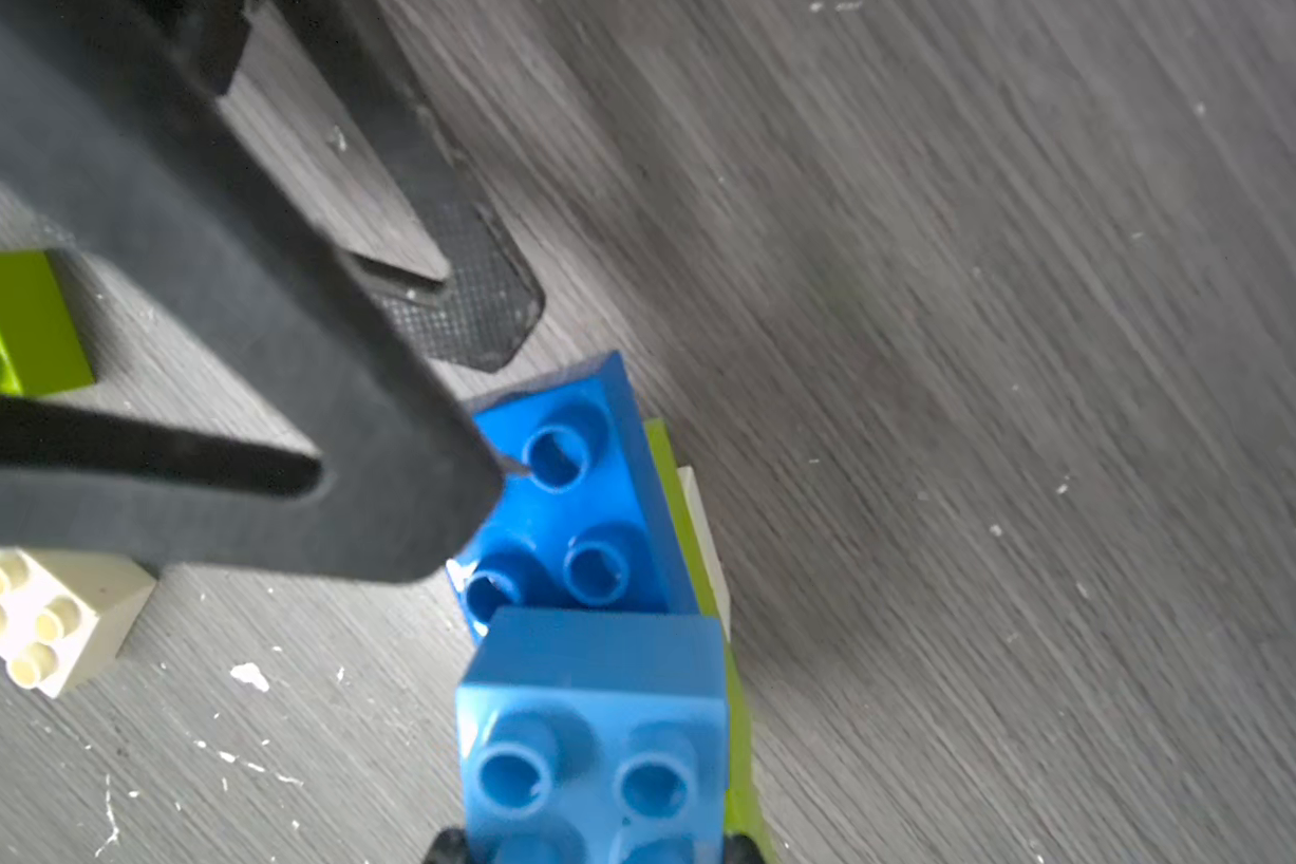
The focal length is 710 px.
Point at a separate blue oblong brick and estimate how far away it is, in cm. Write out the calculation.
Pixel: (588, 694)
Endpoints: (471, 850), (720, 850)
Span in the image = 720 - 471 = 249 px
Real span ~ 2.9 cm
Distance from the camera = focal length * real span / span in the image = 710 * 2.9 / 249 = 8.3 cm
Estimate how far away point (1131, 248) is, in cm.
13.0
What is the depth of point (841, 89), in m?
0.131
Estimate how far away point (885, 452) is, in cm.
14.7
